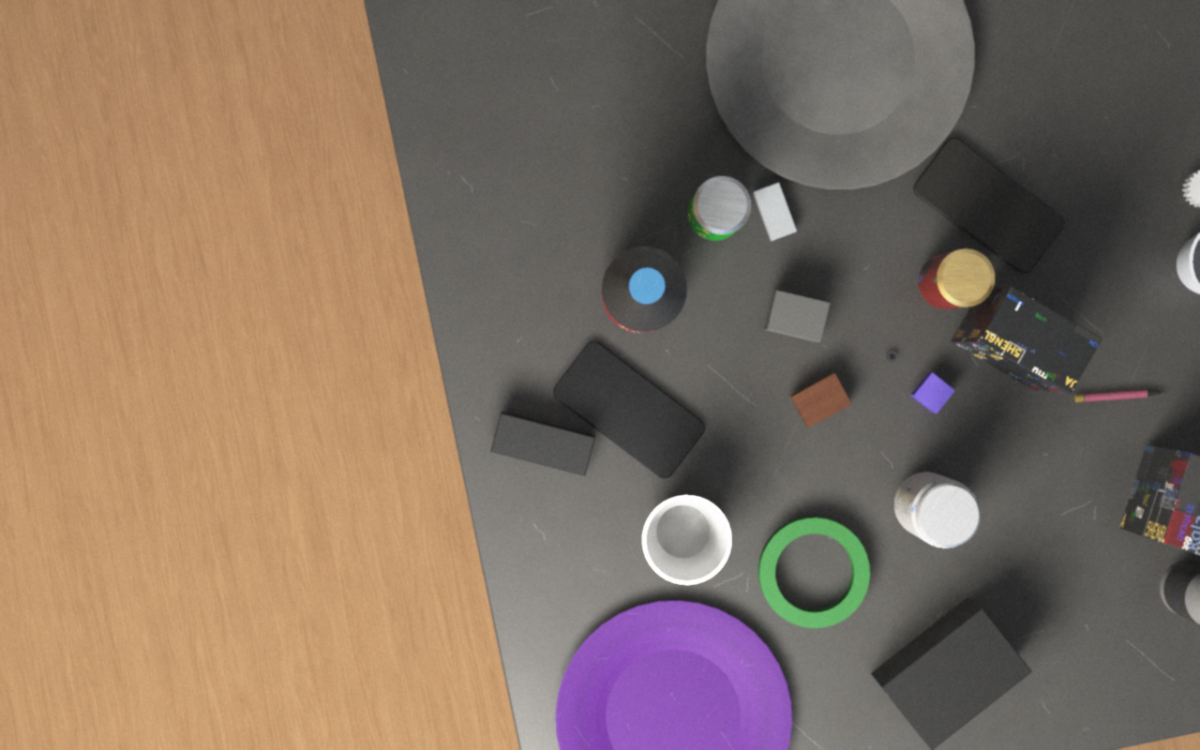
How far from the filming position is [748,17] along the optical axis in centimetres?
224.5

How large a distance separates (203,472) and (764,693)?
3.638ft

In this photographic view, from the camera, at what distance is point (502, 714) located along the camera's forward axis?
10.199 ft

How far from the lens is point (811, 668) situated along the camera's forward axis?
7.426 ft

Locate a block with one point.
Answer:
[932, 392]

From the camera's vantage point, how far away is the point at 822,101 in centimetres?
225.3

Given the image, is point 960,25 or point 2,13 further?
point 2,13

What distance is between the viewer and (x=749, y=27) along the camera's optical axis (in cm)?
224.7

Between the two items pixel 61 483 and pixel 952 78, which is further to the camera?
pixel 61 483

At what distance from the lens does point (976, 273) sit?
6.971 feet

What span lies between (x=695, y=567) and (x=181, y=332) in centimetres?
112.9

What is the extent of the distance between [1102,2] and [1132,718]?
2.280 ft

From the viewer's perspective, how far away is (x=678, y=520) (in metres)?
2.258

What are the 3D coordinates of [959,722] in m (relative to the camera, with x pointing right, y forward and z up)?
(0.335, 2.172, -0.324)

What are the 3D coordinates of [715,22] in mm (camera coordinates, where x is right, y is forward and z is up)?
(111, 2233, 337)

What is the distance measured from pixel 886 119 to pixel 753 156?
136 mm

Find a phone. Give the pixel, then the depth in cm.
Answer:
(629,410), 225.2 cm

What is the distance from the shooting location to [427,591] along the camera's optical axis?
3.107m

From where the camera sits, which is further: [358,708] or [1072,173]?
[358,708]
